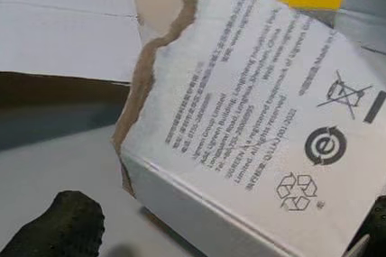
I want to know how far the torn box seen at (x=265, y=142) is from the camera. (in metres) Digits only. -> 0.077
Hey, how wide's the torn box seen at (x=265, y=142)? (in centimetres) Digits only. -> 6.1
